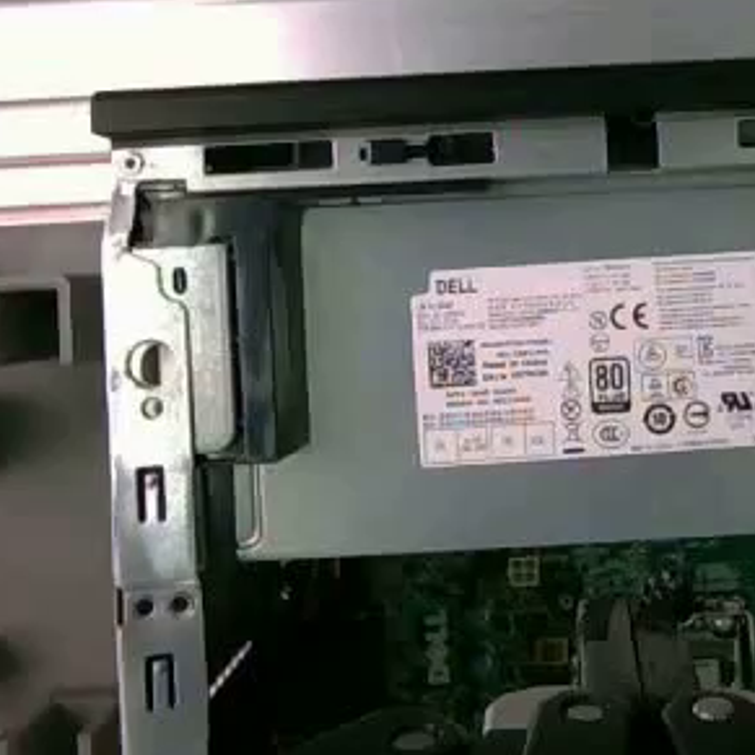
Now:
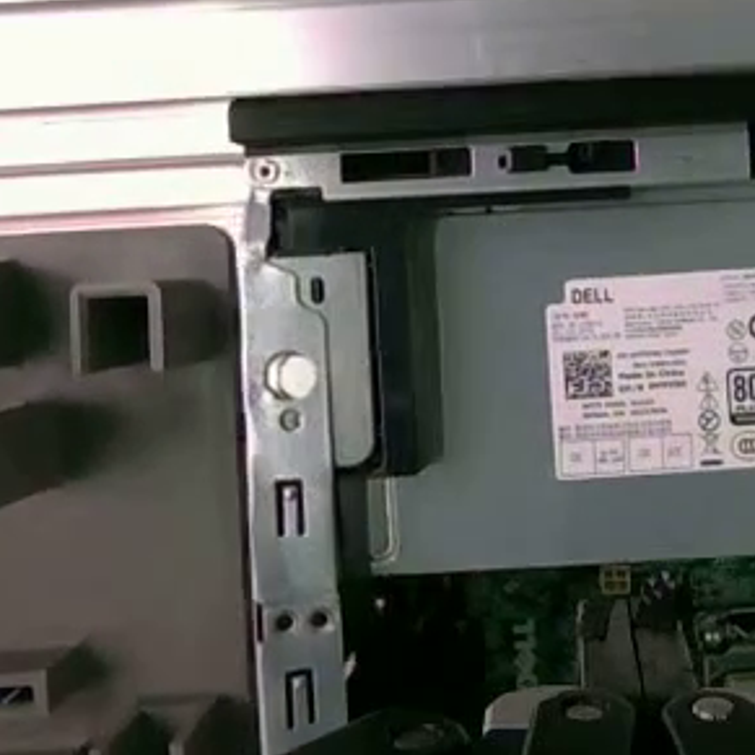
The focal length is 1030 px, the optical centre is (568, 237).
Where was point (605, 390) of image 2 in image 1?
[469, 379]
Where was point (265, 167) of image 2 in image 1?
[131, 159]
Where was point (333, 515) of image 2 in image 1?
[196, 501]
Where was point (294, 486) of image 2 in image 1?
[155, 473]
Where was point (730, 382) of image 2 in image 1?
[592, 371]
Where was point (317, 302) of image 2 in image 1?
[179, 292]
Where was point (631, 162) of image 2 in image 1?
[490, 154]
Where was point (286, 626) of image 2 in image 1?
[147, 611]
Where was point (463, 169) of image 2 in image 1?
[325, 162]
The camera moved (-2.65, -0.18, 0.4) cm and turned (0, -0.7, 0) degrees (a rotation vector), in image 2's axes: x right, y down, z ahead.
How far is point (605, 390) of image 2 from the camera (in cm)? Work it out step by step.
Match in image 1: (469, 379)
Lens distortion: small
Without the rotation = (469, 379) rotated by (0, 0.7, 0) degrees = (482, 379)
Parallax in x = 482 - 605 = -123 px
Pixels from centre = 482 - 568 = -86 px
Depth = (focal length * move right - pixels from centre * move ahead) / parallax = (1030 * (-2.65) - (-86) * 0.4) / (-123) = (-2729.5 - (-34.4)) / (-123) = -2695.1 / (-123) = 21.9 cm
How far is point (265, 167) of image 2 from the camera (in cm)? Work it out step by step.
Match in image 1: (131, 159)
Lens distortion: small
Without the rotation = (131, 159) rotated by (0, 0.7, 0) degrees = (146, 159)
Parallax in x = 146 - 265 = -119 px
Pixels from centre = 146 - 568 = -422 px
Depth = (focal length * move right - pixels from centre * move ahead) / parallax = (1030 * (-2.65) - (-422) * 0.4) / (-119) = (-2729.5 - (-168.8)) / (-119) = -2560.7 / (-119) = 21.5 cm
